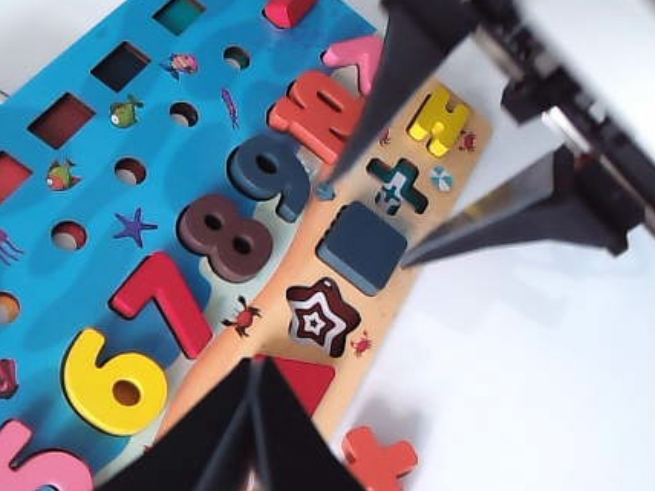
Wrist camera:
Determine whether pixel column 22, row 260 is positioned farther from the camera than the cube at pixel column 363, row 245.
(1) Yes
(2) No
(2) No
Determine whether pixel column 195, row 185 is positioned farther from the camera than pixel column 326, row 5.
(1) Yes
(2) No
(2) No
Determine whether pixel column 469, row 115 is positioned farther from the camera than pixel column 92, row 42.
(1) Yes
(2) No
(1) Yes
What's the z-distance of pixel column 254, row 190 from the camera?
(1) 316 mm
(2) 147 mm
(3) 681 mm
(1) 316 mm
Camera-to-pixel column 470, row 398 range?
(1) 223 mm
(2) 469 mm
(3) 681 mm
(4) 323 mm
(4) 323 mm
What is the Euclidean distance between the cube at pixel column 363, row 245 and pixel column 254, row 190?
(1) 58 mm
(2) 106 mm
(1) 58 mm
